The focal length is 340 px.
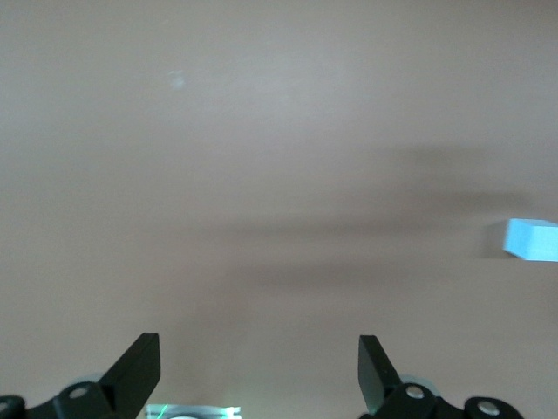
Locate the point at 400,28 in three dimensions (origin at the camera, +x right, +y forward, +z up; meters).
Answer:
(0.191, 0.538, 0.297)

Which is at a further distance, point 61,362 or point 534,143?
point 61,362

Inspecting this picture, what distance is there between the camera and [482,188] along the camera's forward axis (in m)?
0.594

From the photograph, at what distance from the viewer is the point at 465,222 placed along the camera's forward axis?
0.609 metres

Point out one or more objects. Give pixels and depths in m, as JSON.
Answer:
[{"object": "blue block", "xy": [532, 240], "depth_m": 0.549}]

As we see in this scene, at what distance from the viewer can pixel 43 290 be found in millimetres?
658

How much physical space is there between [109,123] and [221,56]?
226 millimetres

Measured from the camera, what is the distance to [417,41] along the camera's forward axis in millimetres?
542

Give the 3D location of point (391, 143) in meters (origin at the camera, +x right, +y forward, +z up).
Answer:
(0.190, 0.581, 0.120)

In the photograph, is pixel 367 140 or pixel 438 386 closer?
pixel 367 140

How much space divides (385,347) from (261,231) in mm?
341

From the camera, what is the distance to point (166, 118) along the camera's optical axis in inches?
22.78

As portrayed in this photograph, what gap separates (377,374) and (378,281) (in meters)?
0.547

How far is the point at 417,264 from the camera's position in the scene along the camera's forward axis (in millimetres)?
631

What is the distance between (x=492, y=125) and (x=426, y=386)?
525 mm

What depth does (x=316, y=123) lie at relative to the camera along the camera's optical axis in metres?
0.576

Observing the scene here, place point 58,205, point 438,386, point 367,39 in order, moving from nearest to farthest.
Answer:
point 367,39, point 58,205, point 438,386

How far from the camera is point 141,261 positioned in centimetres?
64.0
